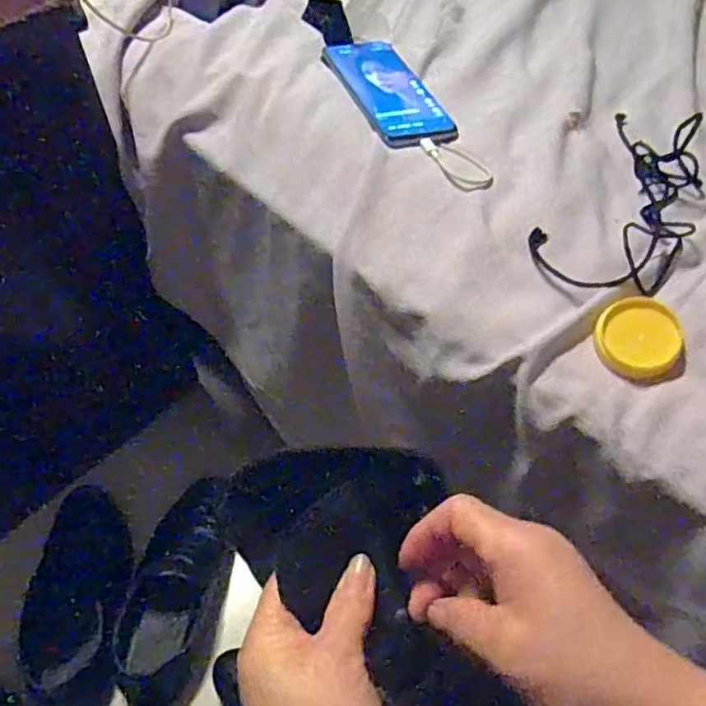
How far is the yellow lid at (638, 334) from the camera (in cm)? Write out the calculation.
Edges: (593, 340), (684, 340)
Physical span across the line of sight ≈ 6.4 cm
Span in pixels = 684 − 593 = 91 px
Focal length ≈ 650 px
Depth = focal length × physical span / span in pixels = 650 × 6.4 / 91 = 45.7 cm
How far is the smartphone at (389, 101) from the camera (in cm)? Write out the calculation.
Edges: (324, 47), (456, 139)
Physical span across the line of sight ≈ 15.0 cm
Span in pixels = √((456 − 324)² + (139 − 47)²) = 161 px
Depth = focal length × physical span / span in pixels = 650 × 15.0 / 161 = 60.6 cm
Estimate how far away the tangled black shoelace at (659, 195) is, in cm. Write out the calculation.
Edges: (701, 112), (576, 287)
Physical span across the line of sight ≈ 17.4 cm
Span in pixels = √((701 − 576)² + (287 − 112)²) = 215 px
Depth = focal length × physical span / span in pixels = 650 × 17.4 / 215 = 52.6 cm
